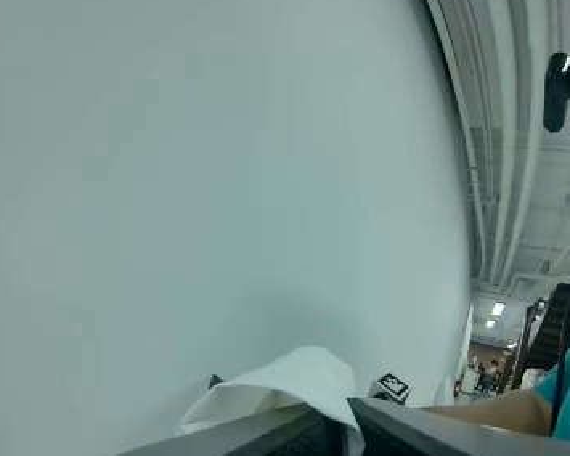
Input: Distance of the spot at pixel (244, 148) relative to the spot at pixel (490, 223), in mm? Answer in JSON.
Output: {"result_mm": 2562}
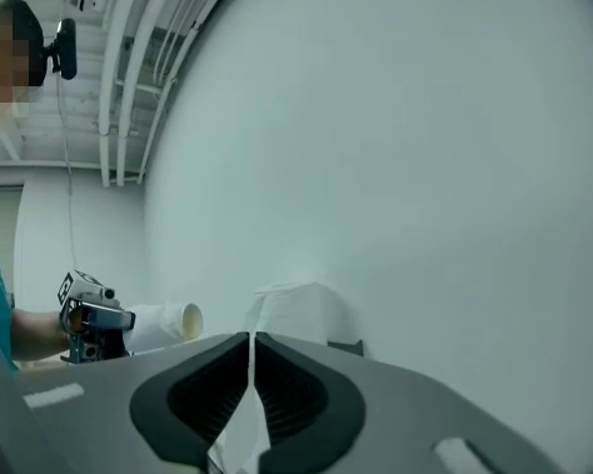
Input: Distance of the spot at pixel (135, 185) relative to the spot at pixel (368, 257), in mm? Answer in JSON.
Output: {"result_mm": 2648}
